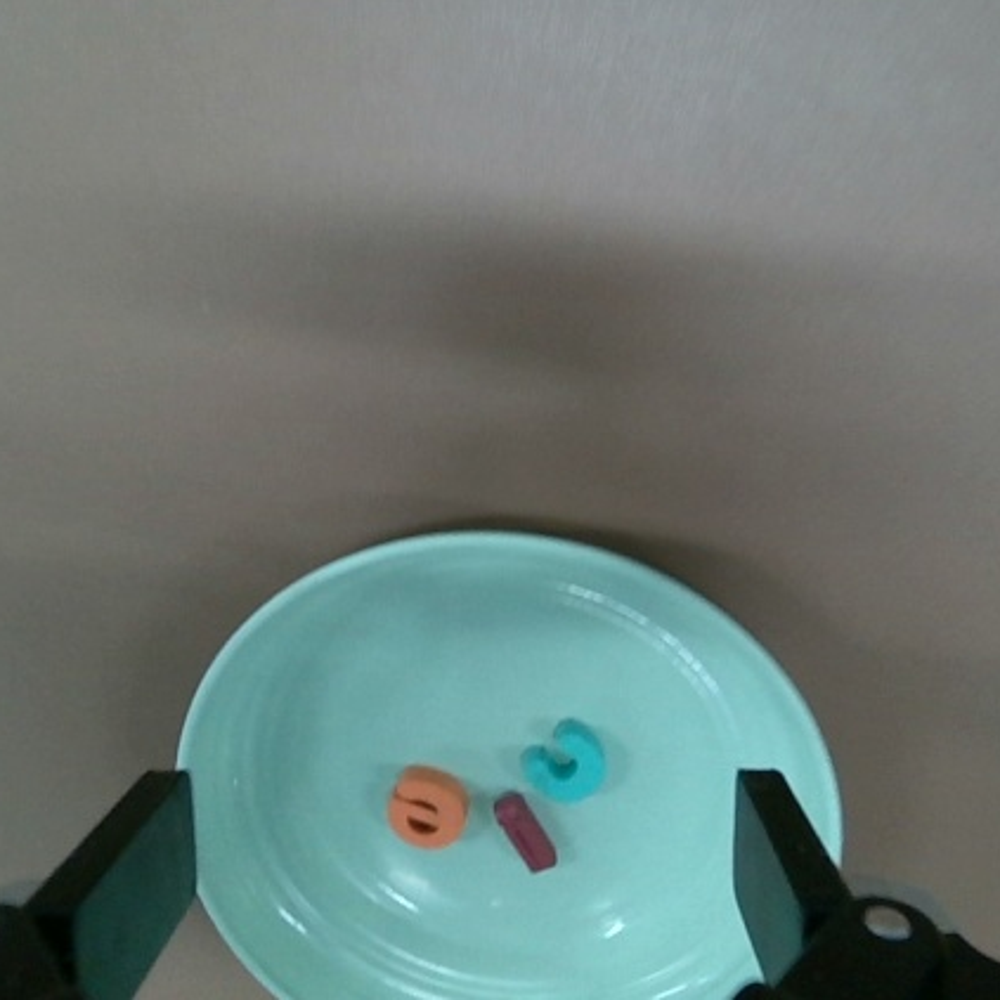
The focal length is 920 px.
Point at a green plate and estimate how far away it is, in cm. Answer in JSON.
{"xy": [440, 651], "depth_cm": 27.4}
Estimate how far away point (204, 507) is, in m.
0.274
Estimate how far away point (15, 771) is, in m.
0.308
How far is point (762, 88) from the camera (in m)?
0.227
